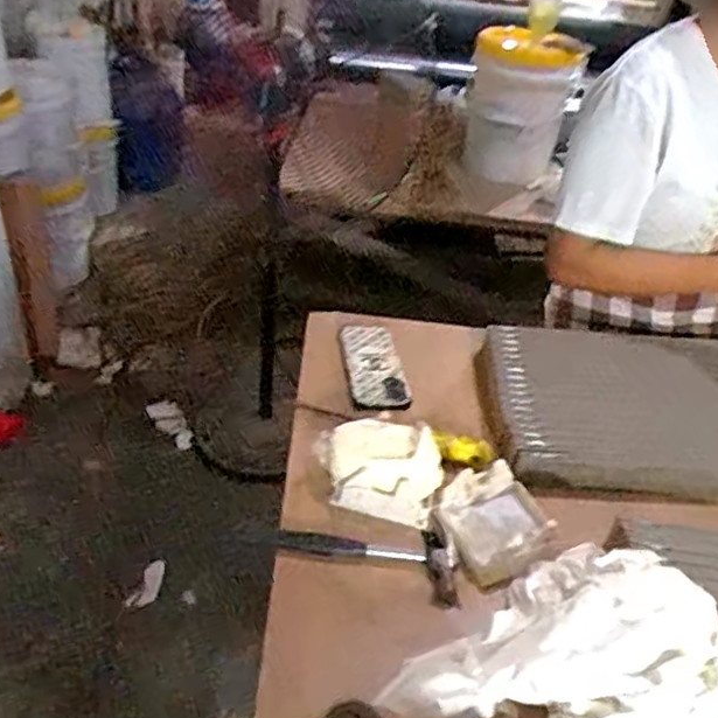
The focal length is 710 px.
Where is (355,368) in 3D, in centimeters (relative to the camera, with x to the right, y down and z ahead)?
(-0.5, 1.3, 95.8)

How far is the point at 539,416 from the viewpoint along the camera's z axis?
0.884 meters

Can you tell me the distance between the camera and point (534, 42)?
6.873 feet

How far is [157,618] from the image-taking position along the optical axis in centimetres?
163.3

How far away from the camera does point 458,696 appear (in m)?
0.554

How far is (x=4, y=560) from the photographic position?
64.96 inches

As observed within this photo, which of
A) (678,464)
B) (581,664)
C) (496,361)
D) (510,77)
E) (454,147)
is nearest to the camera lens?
(581,664)

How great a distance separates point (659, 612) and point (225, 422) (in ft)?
5.122

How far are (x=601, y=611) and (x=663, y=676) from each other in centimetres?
6.7

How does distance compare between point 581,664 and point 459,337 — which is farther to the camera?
point 459,337

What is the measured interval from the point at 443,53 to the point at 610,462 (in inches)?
81.15

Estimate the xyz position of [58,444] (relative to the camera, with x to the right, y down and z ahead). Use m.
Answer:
(-0.833, 0.237, 1.980)

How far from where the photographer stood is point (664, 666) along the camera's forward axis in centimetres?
58.6

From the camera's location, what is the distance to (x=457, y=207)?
2.033 metres

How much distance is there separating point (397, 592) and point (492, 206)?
64.03 inches

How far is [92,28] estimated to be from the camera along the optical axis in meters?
2.426

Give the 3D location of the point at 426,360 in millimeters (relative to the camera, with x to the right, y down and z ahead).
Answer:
(96, 2, 1009)

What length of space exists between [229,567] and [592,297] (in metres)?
1.129

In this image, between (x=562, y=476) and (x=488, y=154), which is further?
(x=488, y=154)

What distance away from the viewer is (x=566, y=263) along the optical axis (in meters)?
1.071

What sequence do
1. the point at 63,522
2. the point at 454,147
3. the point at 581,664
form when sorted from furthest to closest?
the point at 454,147
the point at 63,522
the point at 581,664

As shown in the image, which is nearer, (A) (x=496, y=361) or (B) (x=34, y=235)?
(A) (x=496, y=361)

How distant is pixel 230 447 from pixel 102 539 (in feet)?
1.320
